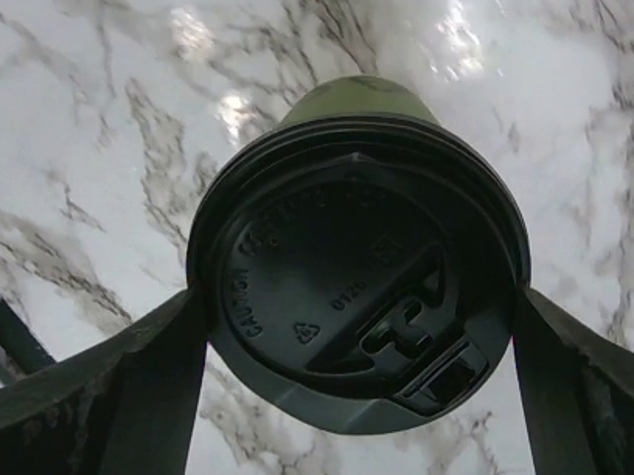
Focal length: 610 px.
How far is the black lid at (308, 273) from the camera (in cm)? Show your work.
Real span: about 8.4 cm
Edge pixels: (188, 273), (529, 273)
Apparent span = 529 - 188 = 341 px
Distance = focal length * real span / apparent span = 610 * 8.4 / 341 = 15.0 cm
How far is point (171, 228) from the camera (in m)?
0.284
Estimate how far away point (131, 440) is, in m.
0.099
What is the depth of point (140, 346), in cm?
10.4
